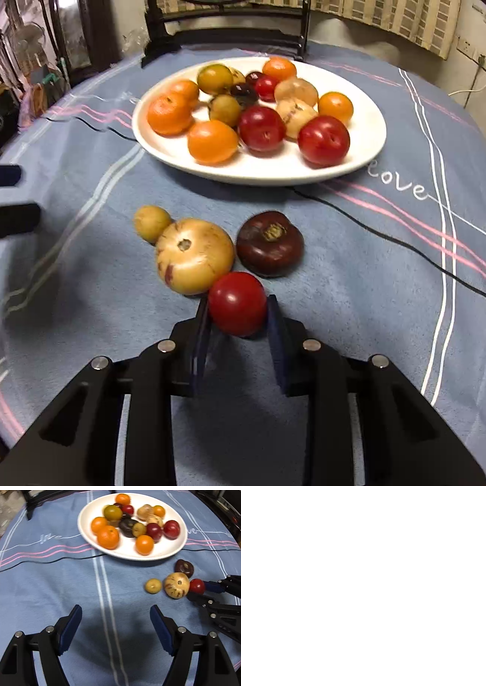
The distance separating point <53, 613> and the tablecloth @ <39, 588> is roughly 2.3 inches.
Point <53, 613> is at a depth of 6.7 inches.
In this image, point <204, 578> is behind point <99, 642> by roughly 1.8 inches.
